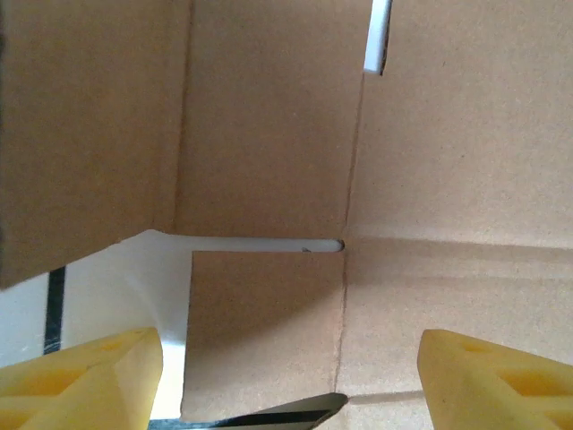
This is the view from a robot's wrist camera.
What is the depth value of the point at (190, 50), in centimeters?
It's about 9.2cm away.
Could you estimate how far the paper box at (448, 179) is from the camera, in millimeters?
Roughly 119mm from the viewpoint.
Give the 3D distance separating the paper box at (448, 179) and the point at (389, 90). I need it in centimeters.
I get 3.6cm.
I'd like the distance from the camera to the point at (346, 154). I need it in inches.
Looks like 4.2in.
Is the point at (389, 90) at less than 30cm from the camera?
Yes
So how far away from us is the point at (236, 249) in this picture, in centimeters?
10.3cm.
